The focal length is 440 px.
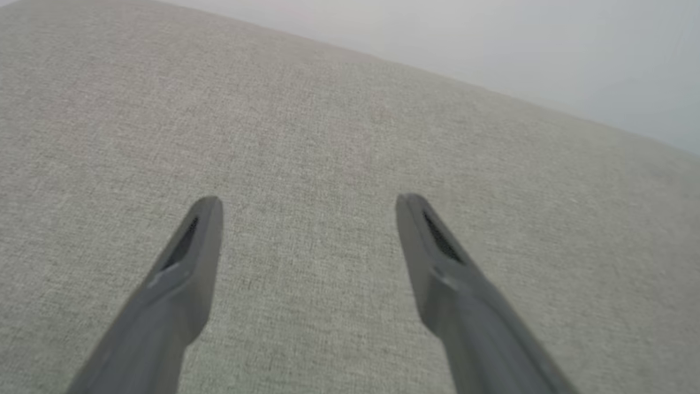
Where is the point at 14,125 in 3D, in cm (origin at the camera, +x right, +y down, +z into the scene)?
(-18.2, -3.8, 21.6)

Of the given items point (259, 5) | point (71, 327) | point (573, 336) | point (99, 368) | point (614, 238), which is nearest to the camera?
point (99, 368)

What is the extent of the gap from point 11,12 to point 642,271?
18.98 inches

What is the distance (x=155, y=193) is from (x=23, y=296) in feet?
0.227

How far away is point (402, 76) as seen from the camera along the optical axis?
374 millimetres

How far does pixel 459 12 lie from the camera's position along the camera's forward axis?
0.519 metres

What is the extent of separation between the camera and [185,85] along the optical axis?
0.277 m

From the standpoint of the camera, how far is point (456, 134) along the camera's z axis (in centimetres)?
31.3

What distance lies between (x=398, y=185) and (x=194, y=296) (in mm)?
186

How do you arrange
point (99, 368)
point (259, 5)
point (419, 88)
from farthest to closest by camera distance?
point (259, 5) → point (419, 88) → point (99, 368)

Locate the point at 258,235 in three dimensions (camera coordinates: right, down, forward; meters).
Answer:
(-0.043, 0.018, 0.206)

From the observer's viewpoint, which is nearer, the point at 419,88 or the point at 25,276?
the point at 25,276

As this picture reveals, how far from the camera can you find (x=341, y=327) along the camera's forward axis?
0.188 meters

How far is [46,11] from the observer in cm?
31.8

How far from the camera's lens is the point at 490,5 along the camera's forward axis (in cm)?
51.4

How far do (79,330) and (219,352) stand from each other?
5.2 centimetres

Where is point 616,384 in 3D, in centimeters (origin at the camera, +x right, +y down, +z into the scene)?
(11.6, 8.1, 20.7)

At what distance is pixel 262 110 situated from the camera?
0.275 m

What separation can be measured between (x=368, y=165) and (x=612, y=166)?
203mm

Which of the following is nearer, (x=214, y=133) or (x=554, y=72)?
(x=214, y=133)

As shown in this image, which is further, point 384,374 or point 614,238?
point 614,238

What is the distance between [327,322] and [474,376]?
123 mm

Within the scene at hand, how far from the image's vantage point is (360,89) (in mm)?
329
